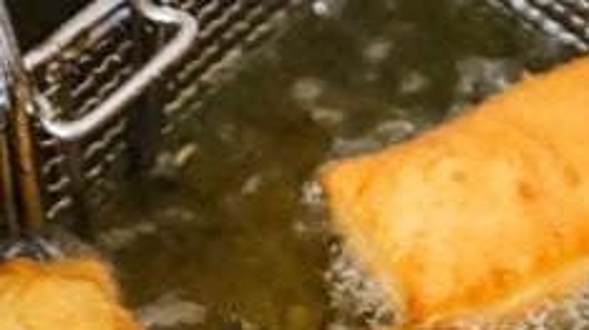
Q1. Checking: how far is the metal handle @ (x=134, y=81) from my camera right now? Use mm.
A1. 819

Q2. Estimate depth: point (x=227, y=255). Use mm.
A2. 864

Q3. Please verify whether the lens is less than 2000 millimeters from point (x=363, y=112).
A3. yes

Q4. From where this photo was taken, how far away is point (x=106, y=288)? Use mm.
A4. 838

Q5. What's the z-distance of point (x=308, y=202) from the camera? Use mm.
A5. 874

